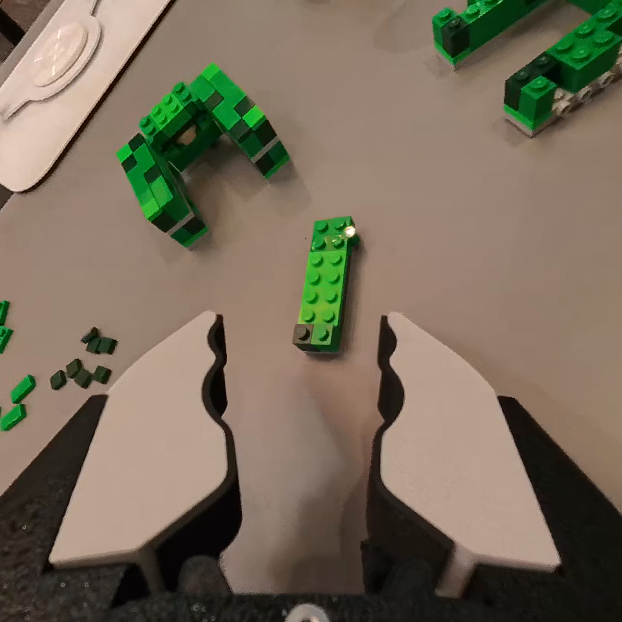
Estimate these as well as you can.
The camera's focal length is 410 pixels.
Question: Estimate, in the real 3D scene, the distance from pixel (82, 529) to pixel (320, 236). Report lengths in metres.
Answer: 0.136 metres

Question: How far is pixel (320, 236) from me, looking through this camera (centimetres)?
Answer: 17.4 centimetres

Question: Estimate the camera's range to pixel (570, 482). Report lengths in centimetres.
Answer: 7.1 centimetres

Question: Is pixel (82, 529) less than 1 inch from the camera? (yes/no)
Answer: no

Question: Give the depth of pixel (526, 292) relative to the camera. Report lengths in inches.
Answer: 5.6 inches

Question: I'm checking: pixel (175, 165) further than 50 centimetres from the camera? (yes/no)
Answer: no

